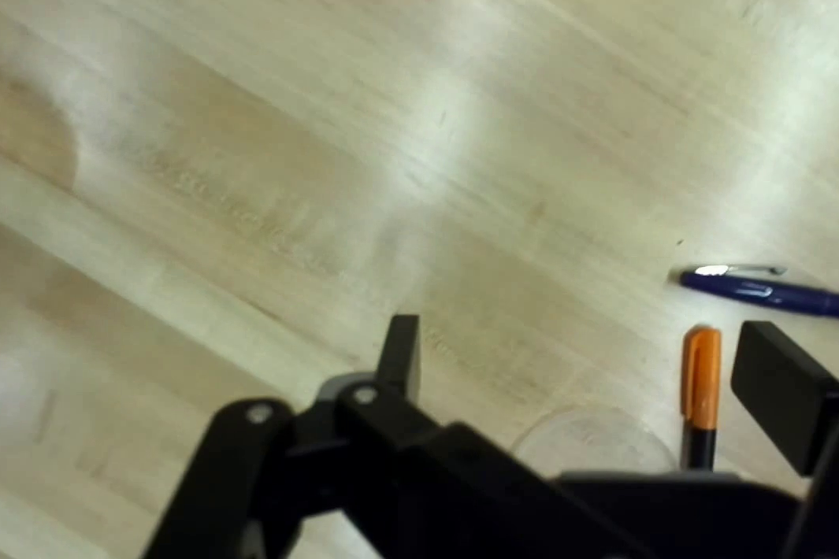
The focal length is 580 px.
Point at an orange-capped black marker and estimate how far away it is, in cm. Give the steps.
Pixel: (703, 378)
Endpoints: (681, 397), (718, 399)
Apparent size = √((718 − 681)² + (399 − 397)²) = 37 px
Actual size ≈ 1.6 cm
Depth = focal length × actual size ÷ apparent size = 580 × 1.6 ÷ 37 = 25.1 cm
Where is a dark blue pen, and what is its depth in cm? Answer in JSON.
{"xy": [829, 302], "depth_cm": 23.9}
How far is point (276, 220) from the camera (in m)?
0.251
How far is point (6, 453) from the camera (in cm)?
26.6
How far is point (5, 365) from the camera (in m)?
0.262
